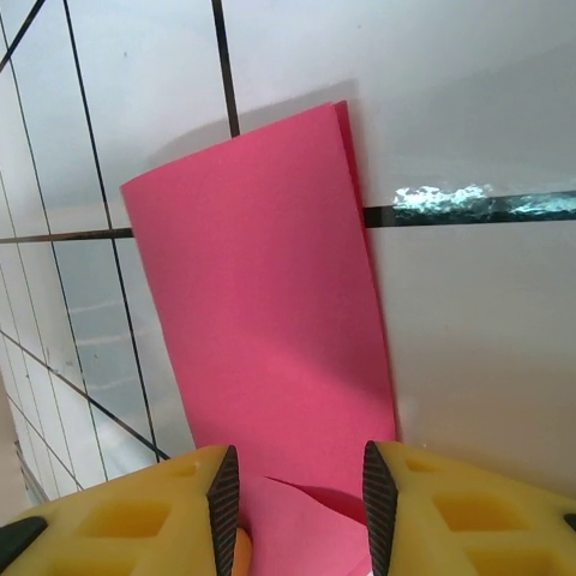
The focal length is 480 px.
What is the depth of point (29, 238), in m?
0.317
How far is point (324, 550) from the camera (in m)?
0.129
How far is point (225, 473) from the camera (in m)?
0.085
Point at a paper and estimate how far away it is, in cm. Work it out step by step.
Pixel: (256, 312)
Edge pixels: (231, 140), (334, 514)
Size in pixels = sqrt((334 - 231)**2 + (514 - 140)**2) = 388 px
Physical size ~ 9.9 cm
Distance = focal length * physical size / size in pixels = 480 * 9.9 / 388 = 12.2 cm
